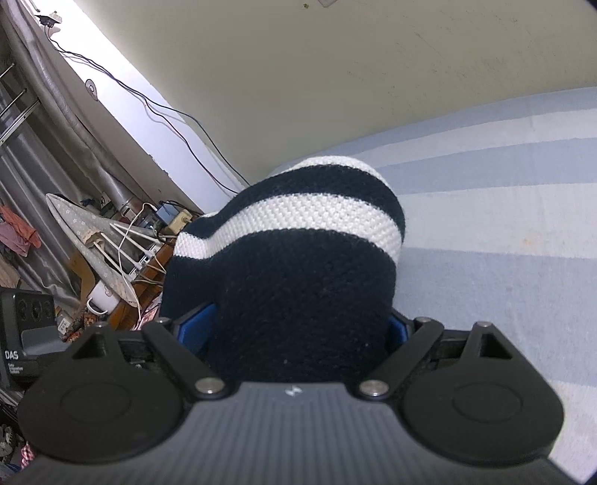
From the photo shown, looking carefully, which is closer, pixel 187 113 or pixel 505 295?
pixel 505 295

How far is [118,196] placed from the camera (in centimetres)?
100.1

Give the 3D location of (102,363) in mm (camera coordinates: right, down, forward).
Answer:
(-51, 31, 57)

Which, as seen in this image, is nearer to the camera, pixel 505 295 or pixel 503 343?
pixel 503 343

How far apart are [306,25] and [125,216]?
3.089 feet

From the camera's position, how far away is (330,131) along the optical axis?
19.80 inches

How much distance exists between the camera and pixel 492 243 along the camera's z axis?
13.8 cm

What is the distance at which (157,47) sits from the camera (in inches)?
21.71

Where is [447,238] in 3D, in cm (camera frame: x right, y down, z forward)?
(10.5, -0.6, 16.9)

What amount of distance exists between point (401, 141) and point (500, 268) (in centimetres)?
27.0

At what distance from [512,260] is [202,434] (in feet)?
0.53

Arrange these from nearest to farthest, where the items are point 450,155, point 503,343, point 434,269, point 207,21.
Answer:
point 503,343
point 434,269
point 450,155
point 207,21

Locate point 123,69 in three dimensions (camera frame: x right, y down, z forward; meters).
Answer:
(-0.569, -0.599, 0.670)

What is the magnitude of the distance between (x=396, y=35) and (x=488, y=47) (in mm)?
126

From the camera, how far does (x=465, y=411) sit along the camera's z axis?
0.144ft

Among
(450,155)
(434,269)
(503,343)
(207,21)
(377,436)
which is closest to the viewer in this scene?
(377,436)

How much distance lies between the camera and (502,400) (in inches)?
1.72

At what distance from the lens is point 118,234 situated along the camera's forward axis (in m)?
0.82

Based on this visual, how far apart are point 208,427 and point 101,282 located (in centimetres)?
101.0

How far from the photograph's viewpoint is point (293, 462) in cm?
3.8

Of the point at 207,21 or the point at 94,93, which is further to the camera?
the point at 94,93

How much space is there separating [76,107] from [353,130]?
116.0 cm

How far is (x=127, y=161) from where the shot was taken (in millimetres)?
909
